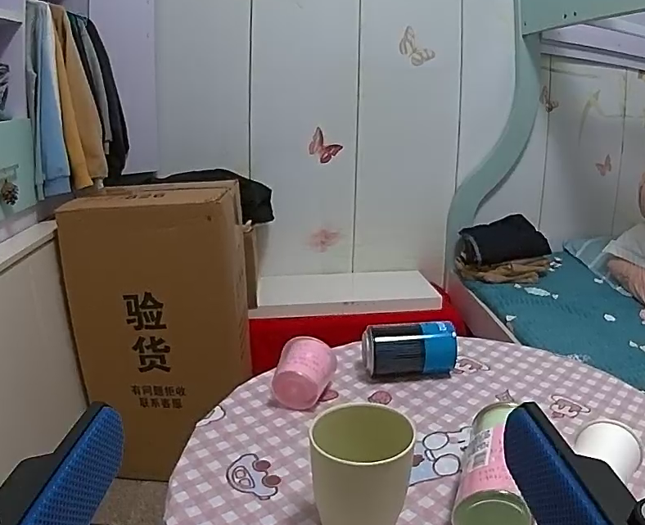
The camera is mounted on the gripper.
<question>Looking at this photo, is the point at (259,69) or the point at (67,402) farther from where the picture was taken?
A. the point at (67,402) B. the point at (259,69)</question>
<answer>B. the point at (259,69)</answer>
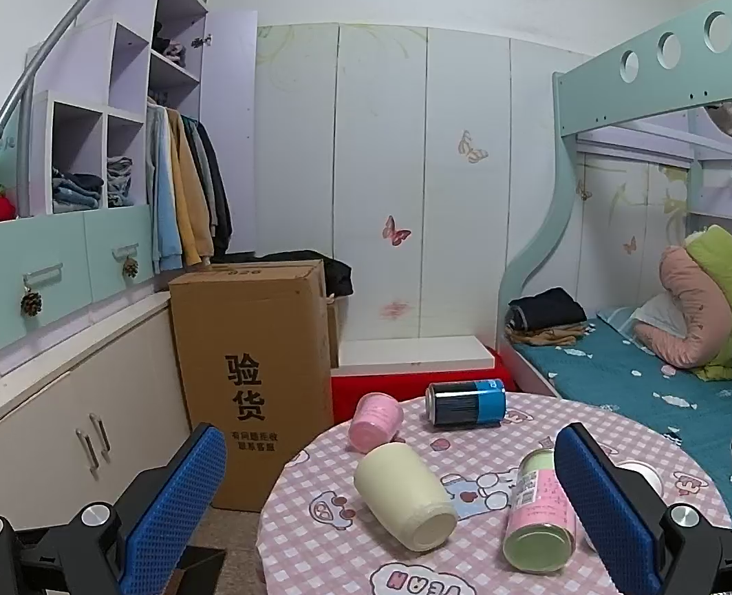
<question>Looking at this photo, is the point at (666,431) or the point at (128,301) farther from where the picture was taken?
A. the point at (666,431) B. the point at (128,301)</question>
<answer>B. the point at (128,301)</answer>
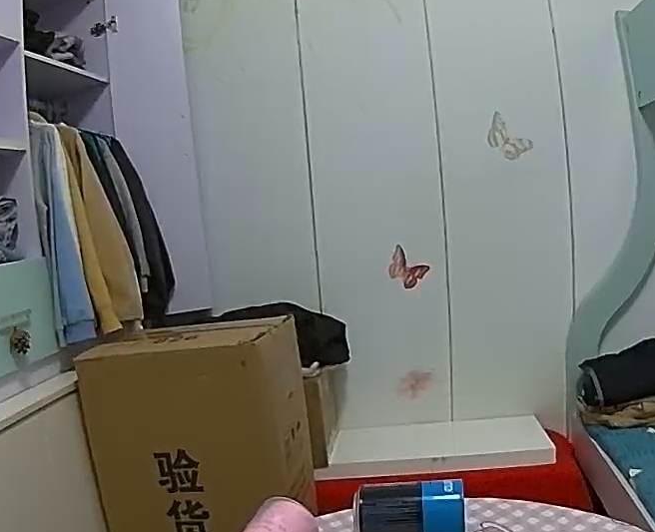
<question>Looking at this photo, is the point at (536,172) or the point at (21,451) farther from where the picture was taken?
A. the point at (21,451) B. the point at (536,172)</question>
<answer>B. the point at (536,172)</answer>
